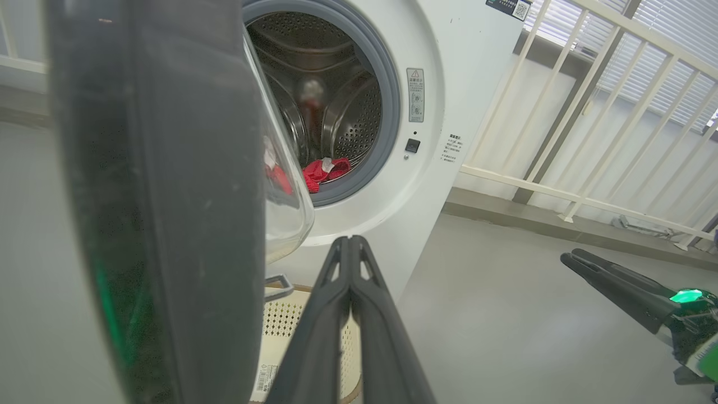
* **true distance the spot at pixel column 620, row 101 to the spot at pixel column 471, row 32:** 147 centimetres
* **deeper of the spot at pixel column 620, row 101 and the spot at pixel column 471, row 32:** the spot at pixel column 620, row 101
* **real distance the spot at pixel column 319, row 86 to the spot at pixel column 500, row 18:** 46 centimetres
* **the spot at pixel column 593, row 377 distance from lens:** 81 centimetres
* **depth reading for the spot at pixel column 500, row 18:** 36 centimetres
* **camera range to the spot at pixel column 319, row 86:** 70 centimetres
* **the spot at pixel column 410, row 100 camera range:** 43 centimetres
